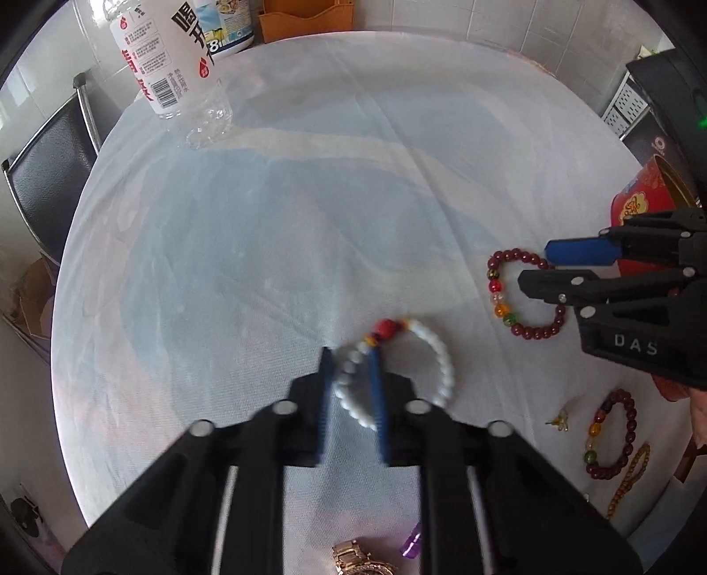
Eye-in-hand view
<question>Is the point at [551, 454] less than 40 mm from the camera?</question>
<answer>nope</answer>
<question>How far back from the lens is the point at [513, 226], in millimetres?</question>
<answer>160 mm</answer>
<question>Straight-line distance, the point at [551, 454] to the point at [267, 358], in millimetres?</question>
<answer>174 mm</answer>
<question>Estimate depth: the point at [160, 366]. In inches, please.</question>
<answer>4.9 in</answer>
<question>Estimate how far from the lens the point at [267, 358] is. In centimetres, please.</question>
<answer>12.8 cm</answer>
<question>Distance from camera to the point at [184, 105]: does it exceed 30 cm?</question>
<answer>nope</answer>
